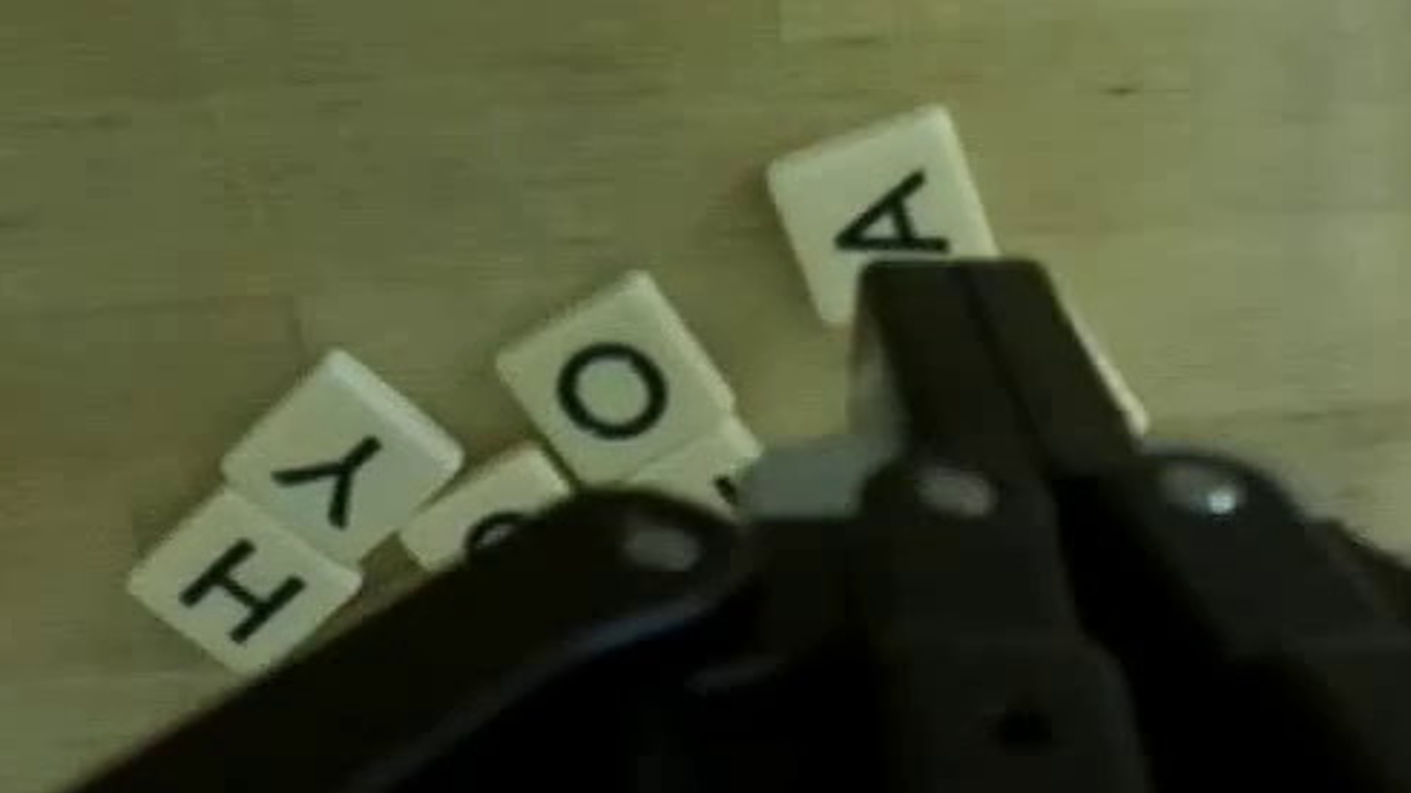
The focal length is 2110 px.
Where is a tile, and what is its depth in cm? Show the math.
Pixel: (349, 458)
Opposite edges: (279, 401), (401, 523)
Span in the image = √((401 − 279)² + (523 − 401)²) = 173 px
Actual span ≈ 1.9 cm
Distance = focal length × actual span ÷ span in the image = 2110 × 1.9 ÷ 173 = 23.2 cm
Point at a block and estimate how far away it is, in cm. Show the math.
Pixel: (872, 191)
Opposite edges: (793, 247), (971, 182)
Span in the image = √((971 − 793)² + (247 − 182)²) = 189 px
Actual span ≈ 1.8 cm
Distance = focal length × actual span ÷ span in the image = 2110 × 1.8 ÷ 189 = 20.1 cm
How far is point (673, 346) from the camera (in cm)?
21.4
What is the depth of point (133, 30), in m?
0.203
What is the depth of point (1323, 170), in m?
0.209
